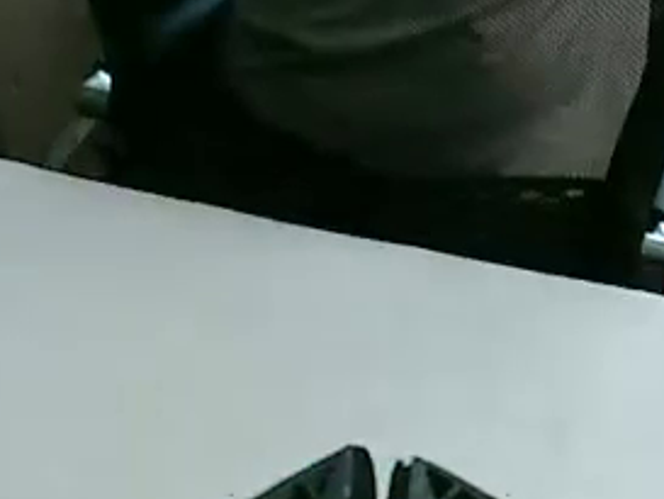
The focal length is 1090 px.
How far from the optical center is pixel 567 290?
1.971ft

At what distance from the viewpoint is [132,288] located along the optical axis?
1.922ft

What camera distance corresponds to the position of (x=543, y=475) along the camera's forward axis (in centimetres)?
49.2

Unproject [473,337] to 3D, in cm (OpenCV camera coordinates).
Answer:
(7.3, 4.6, 56.8)

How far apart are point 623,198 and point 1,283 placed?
1.519ft

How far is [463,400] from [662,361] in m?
0.114

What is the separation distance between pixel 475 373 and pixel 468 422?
1.39 inches

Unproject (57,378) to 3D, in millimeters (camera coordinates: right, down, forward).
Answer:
(-128, 61, 530)

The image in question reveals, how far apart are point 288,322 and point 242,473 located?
0.105 meters

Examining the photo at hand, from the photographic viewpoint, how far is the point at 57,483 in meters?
0.477

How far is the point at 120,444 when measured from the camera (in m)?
0.498

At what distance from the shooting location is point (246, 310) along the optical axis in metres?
0.576

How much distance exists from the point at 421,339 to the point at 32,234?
220mm

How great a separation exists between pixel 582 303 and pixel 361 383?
141 mm

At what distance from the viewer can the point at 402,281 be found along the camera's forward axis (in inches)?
23.74

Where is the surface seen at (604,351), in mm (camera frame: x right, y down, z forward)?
(143, 53, 563)

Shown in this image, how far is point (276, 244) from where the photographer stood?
2.041 feet

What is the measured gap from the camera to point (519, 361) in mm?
555
